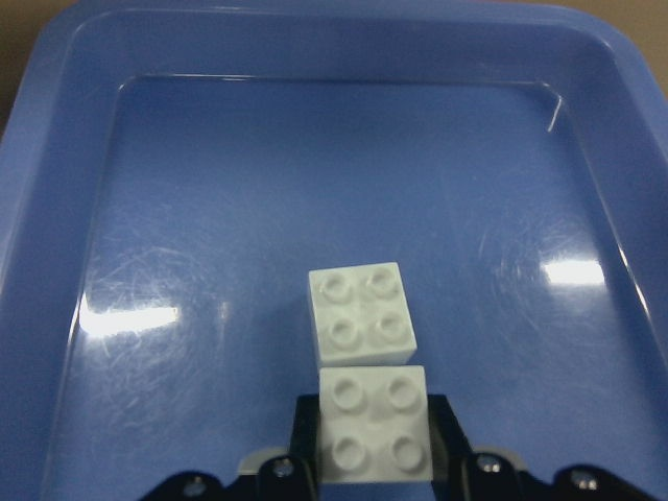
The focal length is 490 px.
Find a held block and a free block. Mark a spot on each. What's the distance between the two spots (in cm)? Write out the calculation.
Held block: at (374, 422), depth ≈ 14.0 cm
Free block: at (362, 328), depth ≈ 16.0 cm
Offset across the image ≈ 2.4 cm
Depth offset = 16.0 − 14.0 = 2.0 cm
Distance = √(offset across the image² + depth offset²) = √(2.4² + 2.0²) = 3.1 cm
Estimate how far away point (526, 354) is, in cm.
18.2
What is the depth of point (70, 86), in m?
0.195
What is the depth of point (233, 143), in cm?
21.7
